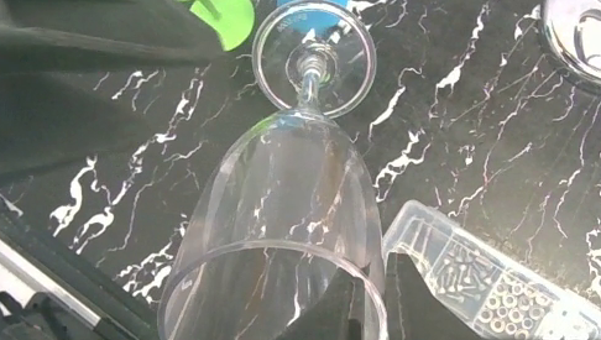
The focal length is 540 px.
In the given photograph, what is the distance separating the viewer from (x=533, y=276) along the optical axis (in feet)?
1.363

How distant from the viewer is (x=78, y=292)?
1.858 ft

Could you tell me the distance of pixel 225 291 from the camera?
14.8 centimetres

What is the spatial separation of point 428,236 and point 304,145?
11.90 inches

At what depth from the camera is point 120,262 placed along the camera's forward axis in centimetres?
55.9

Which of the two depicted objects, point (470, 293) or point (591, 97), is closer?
point (470, 293)

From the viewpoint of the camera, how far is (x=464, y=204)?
0.481 meters

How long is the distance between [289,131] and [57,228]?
0.481 metres

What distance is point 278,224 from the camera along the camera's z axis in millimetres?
134

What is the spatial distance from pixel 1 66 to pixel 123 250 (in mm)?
418

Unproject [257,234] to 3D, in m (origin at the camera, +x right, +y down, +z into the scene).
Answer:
(-0.010, 0.016, 0.132)

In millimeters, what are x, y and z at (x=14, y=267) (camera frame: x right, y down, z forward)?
(-289, 101, 593)

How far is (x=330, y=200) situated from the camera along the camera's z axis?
0.145 metres

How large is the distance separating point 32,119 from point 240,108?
306mm

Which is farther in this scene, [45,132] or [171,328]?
[45,132]

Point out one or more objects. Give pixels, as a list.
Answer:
- clear wine glass [282, 204]

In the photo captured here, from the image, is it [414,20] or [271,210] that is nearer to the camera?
[271,210]

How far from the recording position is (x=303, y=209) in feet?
0.455
